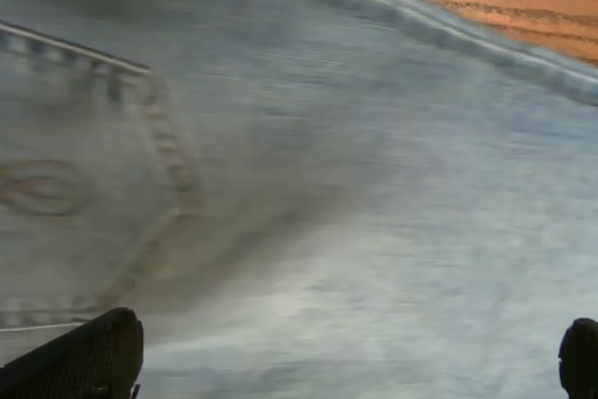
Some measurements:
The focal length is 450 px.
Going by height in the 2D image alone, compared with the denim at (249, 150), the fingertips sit lower.
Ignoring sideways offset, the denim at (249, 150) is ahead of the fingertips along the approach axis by 4.2in.
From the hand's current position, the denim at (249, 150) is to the left.
